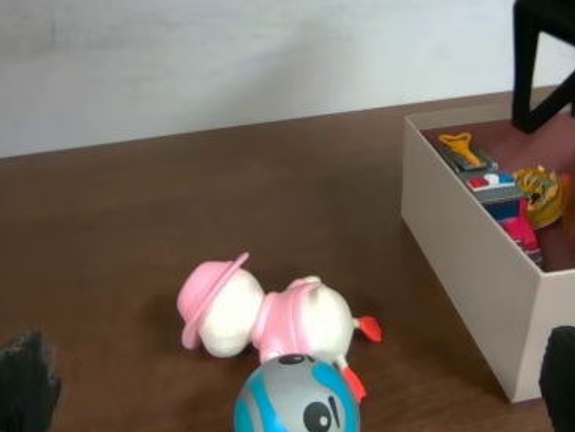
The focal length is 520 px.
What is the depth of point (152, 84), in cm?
59.2
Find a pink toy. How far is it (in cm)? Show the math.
Position in the image: (296, 322)
Endpoints: (180, 289), (349, 340)
Apparent span = √((349 − 180)² + (340 − 289)²) = 177 px
Actual span ≈ 10.3 cm
Distance from the camera = focal length × actual span ÷ apparent span = 520 × 10.3 ÷ 177 = 30.3 cm
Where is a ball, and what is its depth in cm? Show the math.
Position in the image: (296, 404)
Endpoints: (236, 406), (357, 406)
Apparent span = 357 − 236 = 121 px
Actual span ≈ 5.5 cm
Distance from the camera = focal length × actual span ÷ apparent span = 520 × 5.5 ÷ 121 = 23.6 cm
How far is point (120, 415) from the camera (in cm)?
28.6
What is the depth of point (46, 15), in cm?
53.7
